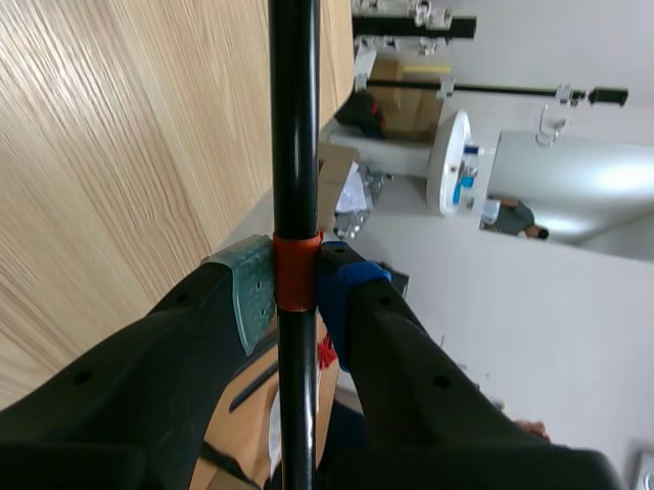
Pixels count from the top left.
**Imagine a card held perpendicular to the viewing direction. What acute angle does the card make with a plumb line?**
around 22°

